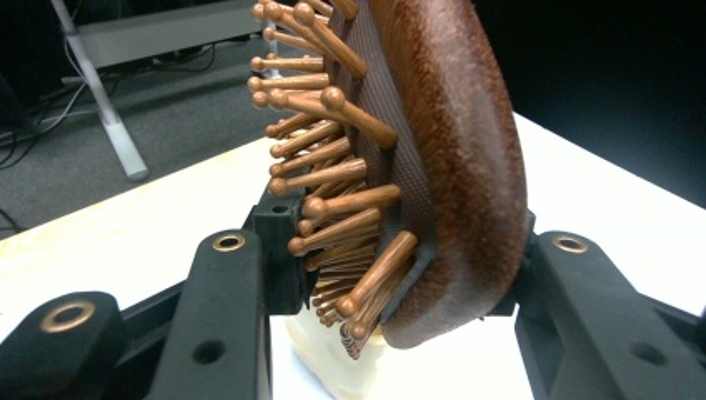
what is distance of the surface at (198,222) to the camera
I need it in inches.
13.6 inches.
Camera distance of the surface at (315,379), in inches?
9.9 inches.
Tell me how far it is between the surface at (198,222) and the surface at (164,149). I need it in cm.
123.3 centimeters.
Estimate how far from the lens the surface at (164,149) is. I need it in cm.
140.6 centimeters.
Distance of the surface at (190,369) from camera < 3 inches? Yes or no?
Yes.
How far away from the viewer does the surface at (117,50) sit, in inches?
53.3 inches.
